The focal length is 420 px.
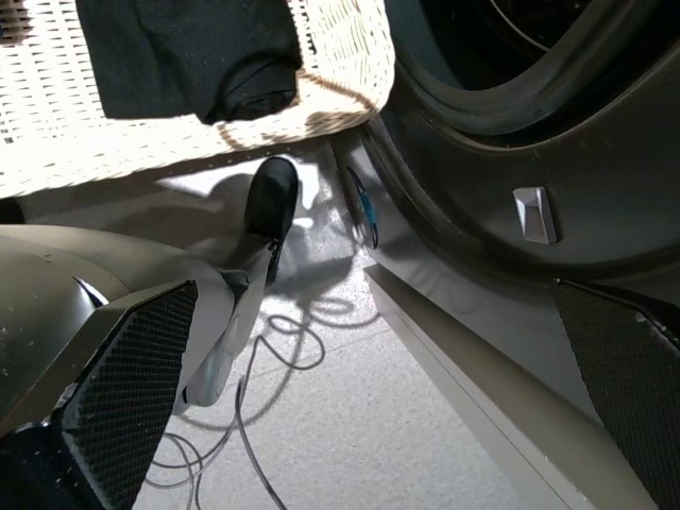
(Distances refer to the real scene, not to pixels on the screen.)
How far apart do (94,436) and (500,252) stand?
0.213 meters

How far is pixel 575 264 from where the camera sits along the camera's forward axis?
17.5cm

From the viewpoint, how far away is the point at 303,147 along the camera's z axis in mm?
578

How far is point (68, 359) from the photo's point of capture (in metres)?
0.066

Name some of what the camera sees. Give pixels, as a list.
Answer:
- black garment (180, 53)

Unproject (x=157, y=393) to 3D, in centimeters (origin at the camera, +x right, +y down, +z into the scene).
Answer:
(-3.5, 2.8, 8.2)

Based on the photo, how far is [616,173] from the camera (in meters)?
0.141

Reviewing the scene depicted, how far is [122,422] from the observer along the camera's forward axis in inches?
2.70

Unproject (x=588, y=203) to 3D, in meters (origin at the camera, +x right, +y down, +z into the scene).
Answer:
(0.096, -0.019, 0.158)

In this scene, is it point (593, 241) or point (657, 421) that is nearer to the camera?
point (657, 421)

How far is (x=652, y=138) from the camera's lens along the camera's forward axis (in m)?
0.125

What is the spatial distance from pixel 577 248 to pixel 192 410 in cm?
58.5

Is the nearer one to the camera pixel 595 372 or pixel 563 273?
pixel 595 372

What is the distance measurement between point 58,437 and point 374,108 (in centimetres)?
25.6

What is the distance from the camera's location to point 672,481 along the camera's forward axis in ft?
0.233

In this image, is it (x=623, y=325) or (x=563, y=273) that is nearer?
(x=623, y=325)

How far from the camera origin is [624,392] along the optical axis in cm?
8.2
